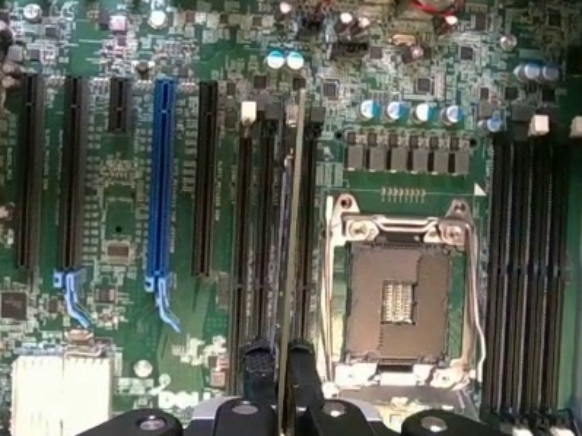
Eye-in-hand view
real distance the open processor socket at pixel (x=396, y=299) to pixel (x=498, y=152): 8.7 centimetres.
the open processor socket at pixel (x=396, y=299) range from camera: 28.7 centimetres.
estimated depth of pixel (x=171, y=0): 26.6 centimetres.
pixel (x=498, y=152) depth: 29.0 centimetres.
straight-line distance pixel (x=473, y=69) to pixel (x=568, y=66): 4.9 centimetres.
